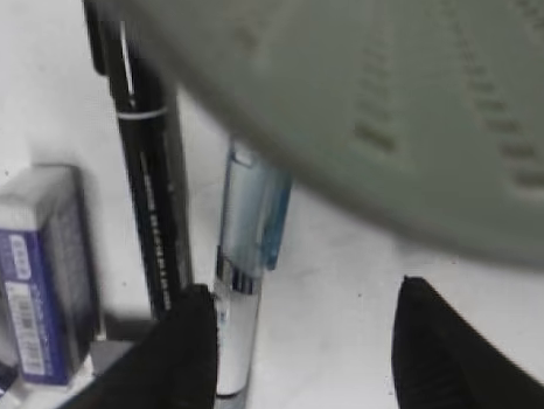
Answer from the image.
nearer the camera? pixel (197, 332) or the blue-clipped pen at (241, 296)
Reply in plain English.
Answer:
Pixel (197, 332), by the look of it.
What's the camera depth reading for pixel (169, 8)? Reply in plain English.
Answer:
I'd say 0.118 m.
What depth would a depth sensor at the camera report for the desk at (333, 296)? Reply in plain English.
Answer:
Depth: 0.148 m.
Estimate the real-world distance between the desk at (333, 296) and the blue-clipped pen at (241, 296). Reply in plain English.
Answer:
It's about 0.025 m.
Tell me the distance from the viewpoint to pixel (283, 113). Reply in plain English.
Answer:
That's 0.124 m.
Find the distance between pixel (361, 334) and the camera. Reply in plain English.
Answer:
0.153 m or so.
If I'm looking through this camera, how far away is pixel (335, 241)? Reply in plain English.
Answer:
It's 0.141 m away.
